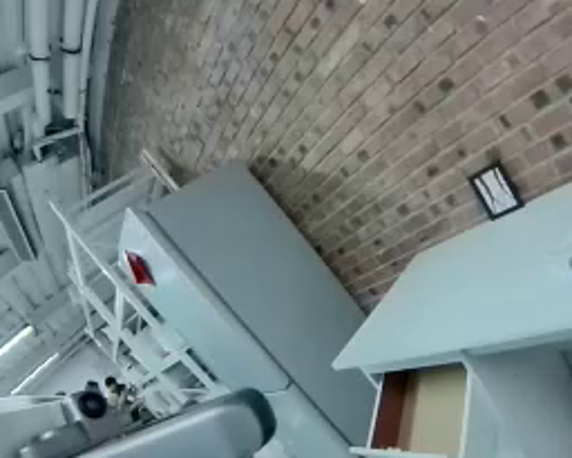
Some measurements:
Operator: How far off is point column 240, row 56 from whoever took this picture, in m?
Robot: 1.34
Operator: distance camera point column 334, row 86
Use m.
Robot: 1.17
Operator: What's the range from the camera to point column 193, row 300, in m?
Robot: 1.21
Operator: depth from camera for point column 41, row 130
Use m.
Robot: 1.87
